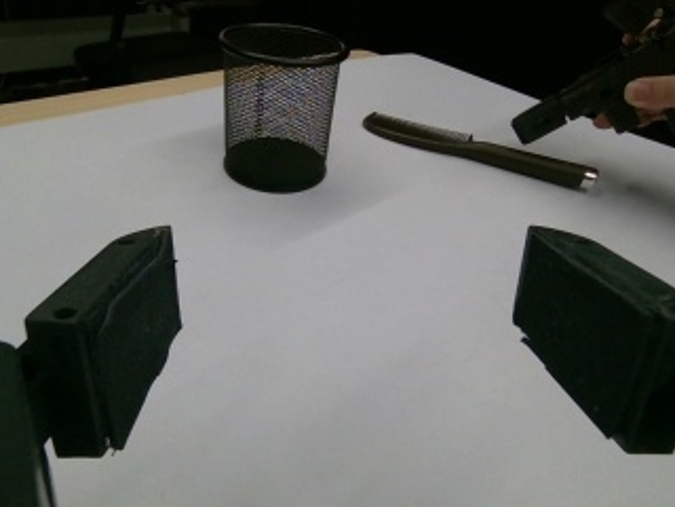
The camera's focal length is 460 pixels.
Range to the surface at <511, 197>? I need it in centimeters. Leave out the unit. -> 39.4
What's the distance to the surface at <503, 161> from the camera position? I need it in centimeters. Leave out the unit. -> 42.4
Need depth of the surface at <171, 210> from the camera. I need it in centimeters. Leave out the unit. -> 31.2
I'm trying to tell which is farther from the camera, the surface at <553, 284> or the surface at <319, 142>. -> surface at <319, 142>
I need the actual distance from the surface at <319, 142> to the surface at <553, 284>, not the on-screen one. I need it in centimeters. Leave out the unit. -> 26.4
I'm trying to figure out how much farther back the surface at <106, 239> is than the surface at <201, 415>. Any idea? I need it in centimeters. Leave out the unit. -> 7.9
